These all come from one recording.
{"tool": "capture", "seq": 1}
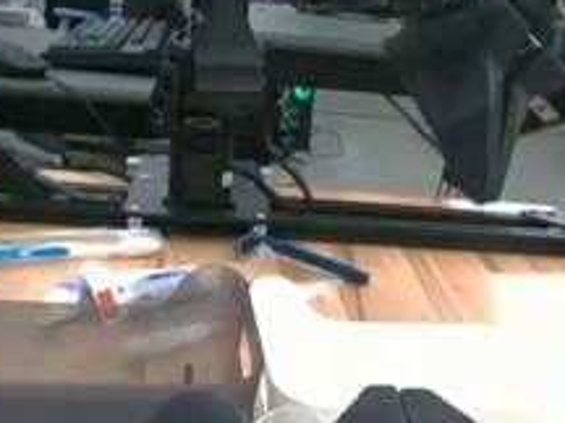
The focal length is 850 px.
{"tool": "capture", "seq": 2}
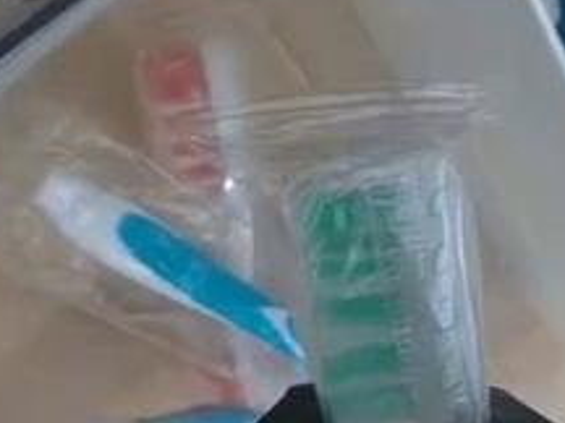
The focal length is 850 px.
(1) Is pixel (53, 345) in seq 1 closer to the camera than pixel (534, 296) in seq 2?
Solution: no
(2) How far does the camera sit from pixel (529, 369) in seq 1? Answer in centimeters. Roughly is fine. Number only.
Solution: 44
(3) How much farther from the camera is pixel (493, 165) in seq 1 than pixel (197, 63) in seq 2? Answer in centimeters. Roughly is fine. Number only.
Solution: 18
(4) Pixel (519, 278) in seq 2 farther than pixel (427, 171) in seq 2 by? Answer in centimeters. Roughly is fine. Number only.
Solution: 13
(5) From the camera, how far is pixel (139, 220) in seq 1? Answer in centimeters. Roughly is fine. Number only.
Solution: 75
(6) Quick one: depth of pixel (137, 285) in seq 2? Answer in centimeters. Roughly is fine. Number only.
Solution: 21
